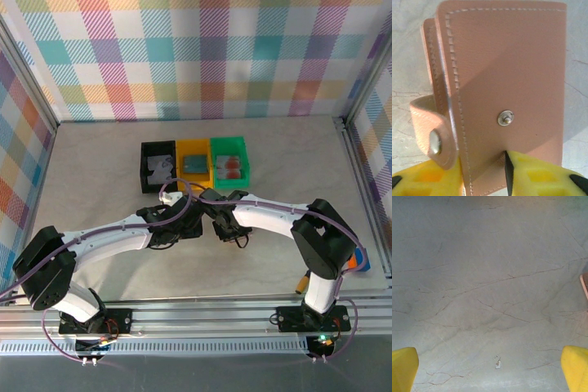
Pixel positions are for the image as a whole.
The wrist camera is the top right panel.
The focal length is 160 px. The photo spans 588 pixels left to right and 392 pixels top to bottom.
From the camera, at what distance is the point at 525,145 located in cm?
10.3

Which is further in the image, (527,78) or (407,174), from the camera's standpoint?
(527,78)

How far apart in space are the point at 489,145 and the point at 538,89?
0.145 feet

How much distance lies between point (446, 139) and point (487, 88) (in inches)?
1.27

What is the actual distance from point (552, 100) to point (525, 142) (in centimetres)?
3.3

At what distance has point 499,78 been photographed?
3.35 inches

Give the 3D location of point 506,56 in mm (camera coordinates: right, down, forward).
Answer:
(9, -21, 83)

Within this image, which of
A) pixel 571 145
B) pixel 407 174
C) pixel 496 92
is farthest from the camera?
pixel 571 145

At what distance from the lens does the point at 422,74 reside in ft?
0.304

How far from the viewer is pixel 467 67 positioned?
76 millimetres

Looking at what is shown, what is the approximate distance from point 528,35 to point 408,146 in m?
0.099

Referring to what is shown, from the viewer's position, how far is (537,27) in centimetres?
8.6

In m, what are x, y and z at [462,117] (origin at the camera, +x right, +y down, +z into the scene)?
(-0.014, 0.010, 0.080)

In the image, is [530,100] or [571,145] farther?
[571,145]

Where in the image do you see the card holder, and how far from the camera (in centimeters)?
(509, 73), 8.7 centimeters

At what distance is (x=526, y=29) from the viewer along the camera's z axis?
8.4 centimetres

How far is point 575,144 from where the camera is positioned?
13.4 cm

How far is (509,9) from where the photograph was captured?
3.03 inches
